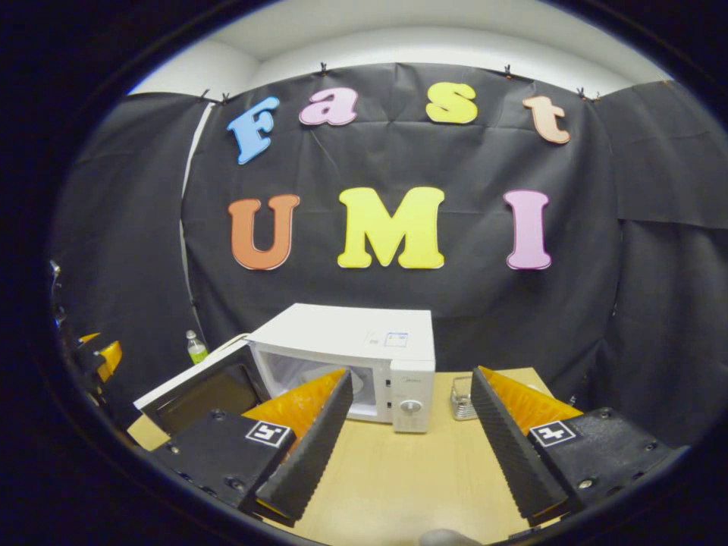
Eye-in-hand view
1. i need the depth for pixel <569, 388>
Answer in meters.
0.674 meters
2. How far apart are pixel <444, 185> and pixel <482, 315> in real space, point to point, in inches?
19.9 inches
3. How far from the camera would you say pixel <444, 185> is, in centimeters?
69.1 centimeters
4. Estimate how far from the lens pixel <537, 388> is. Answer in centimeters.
49.3 centimeters
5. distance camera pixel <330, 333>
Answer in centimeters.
52.3 centimeters
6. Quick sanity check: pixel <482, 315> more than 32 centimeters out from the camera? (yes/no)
yes
